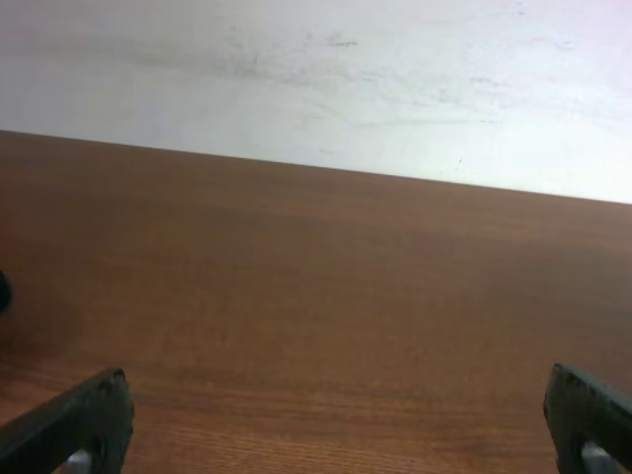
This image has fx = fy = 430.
Q1. In this picture, how far from the camera is point (x=311, y=350) in centimetres?
A1. 32.7 cm

Q2. What's the depth of point (x=341, y=364) in this frame in centimetres?
A2. 31.8 cm

Q3. What's nearer the camera in this picture, point (x=113, y=324) or point (x=173, y=134)?
A3. Point (x=113, y=324)

Q4. Say whether point (x=108, y=103) sits closer to the lens than point (x=241, y=396) does. Yes or no?
A4. No

